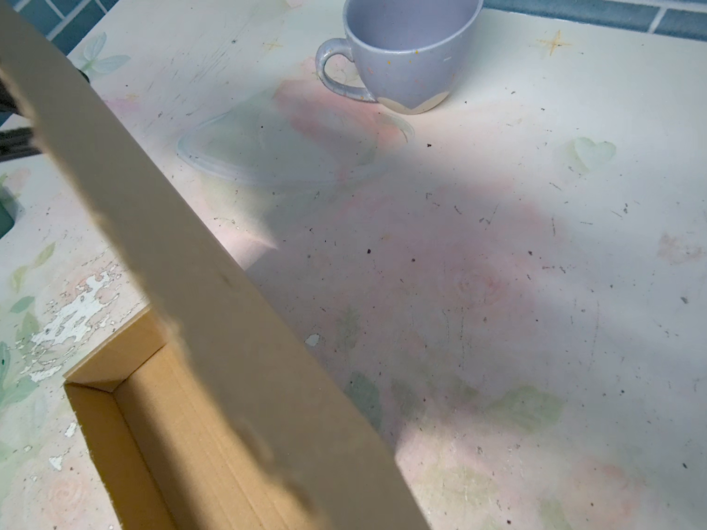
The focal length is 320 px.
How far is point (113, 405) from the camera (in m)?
0.264
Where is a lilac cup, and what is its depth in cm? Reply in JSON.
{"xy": [403, 52], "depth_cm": 25.0}
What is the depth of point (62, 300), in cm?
32.4
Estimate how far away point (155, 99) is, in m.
0.410
